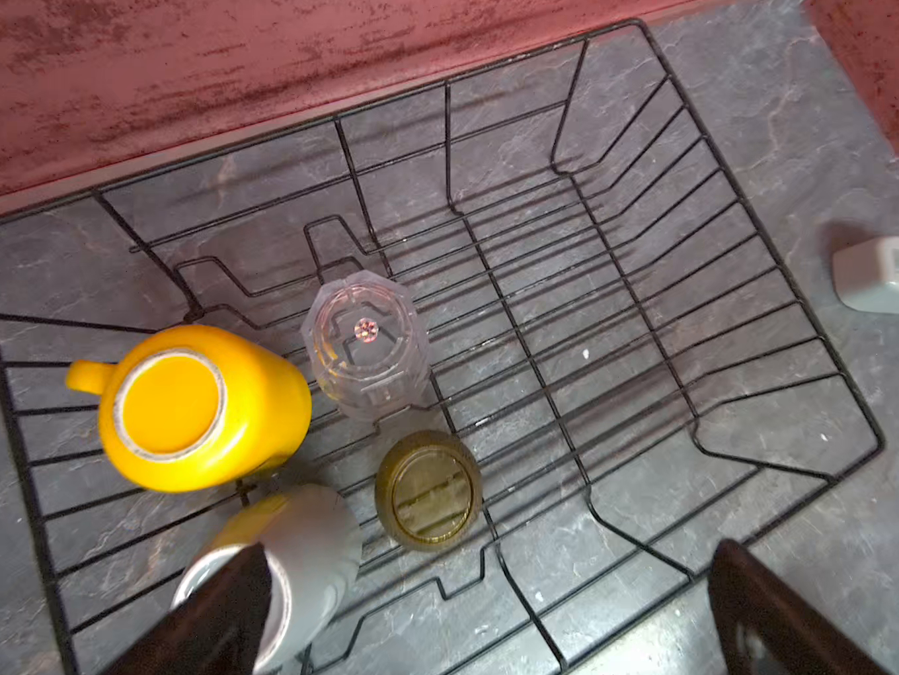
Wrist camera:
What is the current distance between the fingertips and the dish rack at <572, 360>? About 30.2 cm.
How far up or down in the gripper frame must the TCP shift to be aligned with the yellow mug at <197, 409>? 5.1 cm down.
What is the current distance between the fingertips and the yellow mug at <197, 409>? About 19.0 cm.
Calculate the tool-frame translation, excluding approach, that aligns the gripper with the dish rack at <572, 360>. 7.3 cm right; 12.1 cm down.
